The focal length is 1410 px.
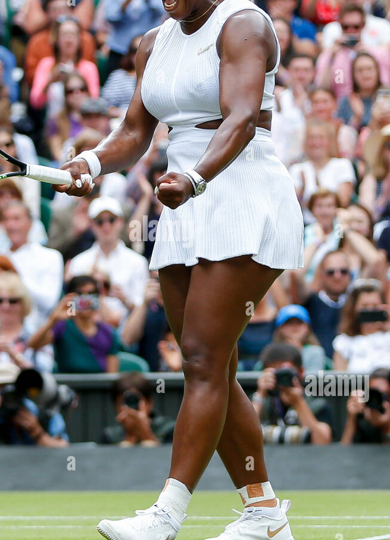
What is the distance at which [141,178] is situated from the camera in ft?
36.6

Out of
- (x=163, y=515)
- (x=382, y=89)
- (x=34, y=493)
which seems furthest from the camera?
(x=382, y=89)

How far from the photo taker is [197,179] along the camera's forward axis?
4351mm

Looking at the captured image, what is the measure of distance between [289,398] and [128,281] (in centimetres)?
187

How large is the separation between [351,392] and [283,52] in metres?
4.15

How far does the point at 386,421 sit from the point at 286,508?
4.47 meters

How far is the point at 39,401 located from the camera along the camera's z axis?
9446mm

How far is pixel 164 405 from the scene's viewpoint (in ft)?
31.4

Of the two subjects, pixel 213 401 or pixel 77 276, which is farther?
pixel 77 276

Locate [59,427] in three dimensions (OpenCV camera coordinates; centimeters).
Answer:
(-92, 107, 960)

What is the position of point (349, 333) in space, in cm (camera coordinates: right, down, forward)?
(107, 44, 976)

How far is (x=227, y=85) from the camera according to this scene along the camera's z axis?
4.65m

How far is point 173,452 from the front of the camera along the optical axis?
4.69m

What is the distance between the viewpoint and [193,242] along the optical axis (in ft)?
15.5

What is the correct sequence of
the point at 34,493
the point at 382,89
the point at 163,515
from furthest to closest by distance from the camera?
the point at 382,89
the point at 34,493
the point at 163,515

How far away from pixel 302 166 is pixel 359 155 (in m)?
0.54

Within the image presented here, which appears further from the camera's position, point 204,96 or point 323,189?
point 323,189

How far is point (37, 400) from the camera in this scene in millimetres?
9430

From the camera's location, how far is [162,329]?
10.3 m

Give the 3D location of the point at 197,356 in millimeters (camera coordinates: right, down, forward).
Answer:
(8, 287, 4660)

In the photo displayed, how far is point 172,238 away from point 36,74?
8.09 meters

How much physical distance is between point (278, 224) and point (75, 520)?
8.47 feet
